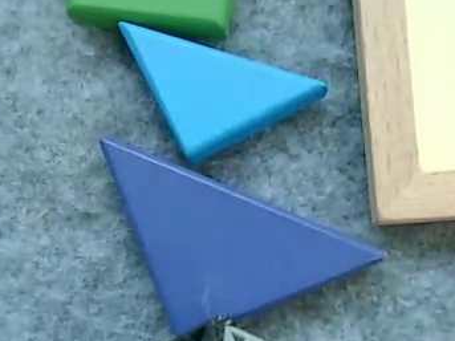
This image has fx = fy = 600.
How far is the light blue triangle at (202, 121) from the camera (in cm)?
13.0
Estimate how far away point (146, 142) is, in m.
0.135
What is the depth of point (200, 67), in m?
0.128
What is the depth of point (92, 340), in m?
0.134
